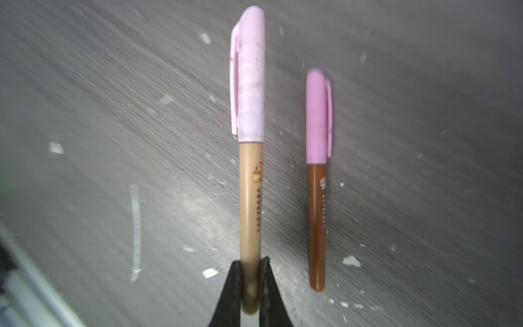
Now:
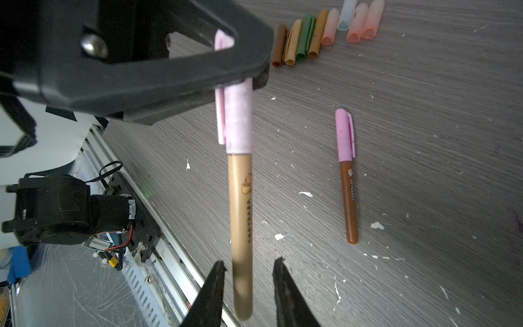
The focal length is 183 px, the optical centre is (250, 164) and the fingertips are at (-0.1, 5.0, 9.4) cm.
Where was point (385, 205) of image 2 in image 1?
[364, 233]
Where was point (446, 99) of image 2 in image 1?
[466, 76]
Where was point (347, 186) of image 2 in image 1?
[317, 204]
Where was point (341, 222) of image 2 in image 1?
[303, 255]
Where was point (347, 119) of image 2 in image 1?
[325, 92]
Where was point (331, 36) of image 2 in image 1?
out of view
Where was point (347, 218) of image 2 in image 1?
[313, 254]
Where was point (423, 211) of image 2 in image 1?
[414, 243]
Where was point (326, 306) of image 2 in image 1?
out of view
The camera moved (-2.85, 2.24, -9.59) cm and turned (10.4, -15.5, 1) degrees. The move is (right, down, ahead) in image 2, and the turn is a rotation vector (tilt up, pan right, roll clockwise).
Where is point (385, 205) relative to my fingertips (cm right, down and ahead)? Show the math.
Match in image 1: (364, 233)
Lens distortion: small
Without the rotation = (364, 233) rotated by (-10.4, 15.5, -1) degrees = (471, 297)
Disparity in y = 297 - 205 = 92 px
Pixels from centre = 297 - 164 = 133 px
Depth = (focal length × move down - pixels from centre × move ahead) / disparity = (183 × 2.24 - 133 × (-9.59)) / 92 = (409.92 - (-1275.47)) / 92 = 1685.39 / 92 = 18.3 cm
Right of the camera ≈ 13.4 cm
Down from the camera ≈ 3.9 cm
Offset = (right, down, depth) - fingertips = (13.4, 3.9, 18.3) - (-0.1, 5.0, 9.4) = (13.5, -1.1, 8.9) cm
Between the fingers? no
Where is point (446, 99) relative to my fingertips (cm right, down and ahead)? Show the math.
Match in image 1: (466, 76)
Lens distortion: small
Without the rotation = (466, 76) rotated by (-10.4, 15.5, -1) degrees = (607, 76)
Disparity in x = 607 - 446 = 161 px
Pixels from centre = 607 - 250 = 357 px
Depth = (focal length × move right - pixels from centre × move ahead) / disparity = (183 × (-2.85) - 357 × (-9.59)) / 161 = (-521.55 - (-3423.63)) / 161 = 2902.08 / 161 = 18.0 cm
Right of the camera ≈ 19.3 cm
Down from the camera ≈ -6.0 cm
Offset = (right, down, depth) - fingertips = (19.3, -6.0, 18.0) - (-0.1, 5.0, 9.4) = (19.4, -11.0, 8.6) cm
Between the fingers? no
